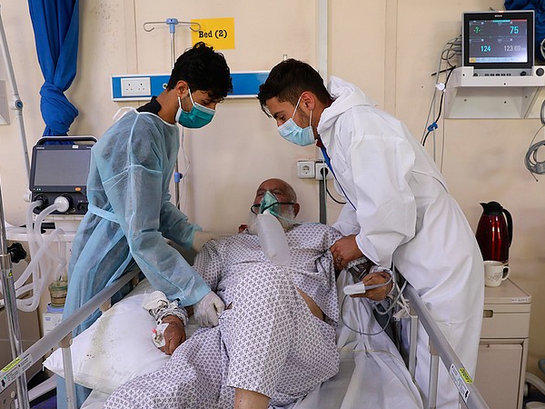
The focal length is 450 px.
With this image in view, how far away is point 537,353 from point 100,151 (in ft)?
7.68

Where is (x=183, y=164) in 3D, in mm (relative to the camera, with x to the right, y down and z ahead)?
(-469, -214, 2397)

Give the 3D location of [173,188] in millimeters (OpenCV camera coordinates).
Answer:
(-525, -84, 2410)

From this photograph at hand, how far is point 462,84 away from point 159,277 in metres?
1.51

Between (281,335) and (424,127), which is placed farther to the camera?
(424,127)

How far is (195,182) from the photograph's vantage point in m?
2.41

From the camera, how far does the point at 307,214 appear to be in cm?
236

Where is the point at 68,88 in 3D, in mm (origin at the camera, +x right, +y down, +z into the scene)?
(-1056, -599, 2353)

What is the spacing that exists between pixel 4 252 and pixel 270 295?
80 centimetres

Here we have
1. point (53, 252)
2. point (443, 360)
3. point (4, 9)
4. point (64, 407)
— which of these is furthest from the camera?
point (4, 9)

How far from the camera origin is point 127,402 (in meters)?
1.09

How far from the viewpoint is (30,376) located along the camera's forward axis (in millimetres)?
2504

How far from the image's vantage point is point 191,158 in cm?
239

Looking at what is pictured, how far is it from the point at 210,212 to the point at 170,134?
72cm

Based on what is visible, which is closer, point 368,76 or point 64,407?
point 64,407

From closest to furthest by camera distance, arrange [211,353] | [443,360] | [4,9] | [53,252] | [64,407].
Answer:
[443,360]
[211,353]
[64,407]
[53,252]
[4,9]

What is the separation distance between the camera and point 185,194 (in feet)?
7.95

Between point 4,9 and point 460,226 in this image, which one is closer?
point 460,226

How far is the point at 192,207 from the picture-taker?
2435 millimetres

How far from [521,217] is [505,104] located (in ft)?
1.88

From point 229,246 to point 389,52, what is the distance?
1223mm

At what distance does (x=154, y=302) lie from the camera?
1.56 metres

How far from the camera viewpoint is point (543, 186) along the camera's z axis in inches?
88.3
